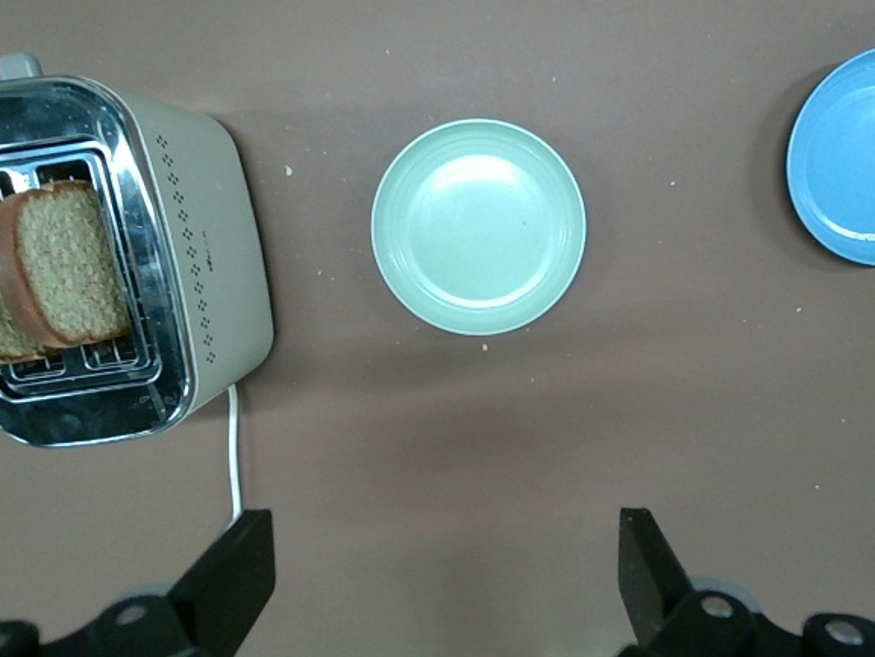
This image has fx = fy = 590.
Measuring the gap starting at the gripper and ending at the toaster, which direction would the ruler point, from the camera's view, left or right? Left
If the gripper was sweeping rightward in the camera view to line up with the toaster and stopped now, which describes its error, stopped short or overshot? Overshot
